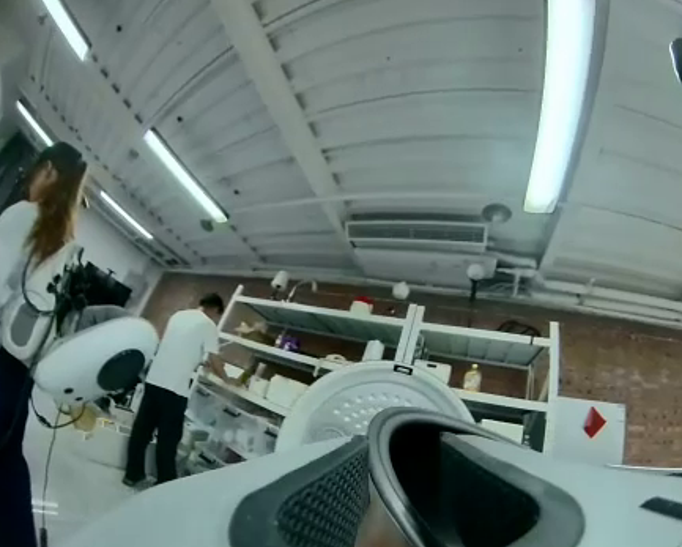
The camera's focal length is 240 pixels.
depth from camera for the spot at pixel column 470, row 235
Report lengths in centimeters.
168.5 centimeters
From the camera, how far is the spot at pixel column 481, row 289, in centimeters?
198.4 centimeters
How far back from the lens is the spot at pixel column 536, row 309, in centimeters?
175.9 centimeters
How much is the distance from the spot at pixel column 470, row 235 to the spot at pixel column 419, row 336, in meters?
0.891 meters
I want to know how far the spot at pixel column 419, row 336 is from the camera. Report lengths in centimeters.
169.4 centimeters
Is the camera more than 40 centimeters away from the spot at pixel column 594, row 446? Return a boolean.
True
